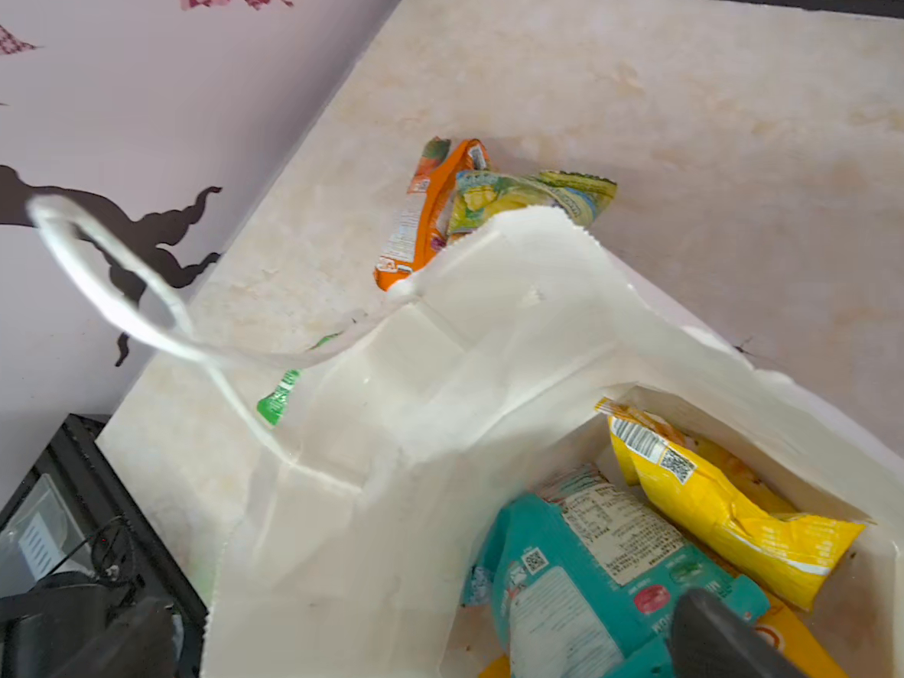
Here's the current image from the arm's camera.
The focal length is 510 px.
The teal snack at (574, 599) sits 8.7 in from the gripper's fingertips.
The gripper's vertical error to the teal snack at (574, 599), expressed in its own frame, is 6.4 in down.
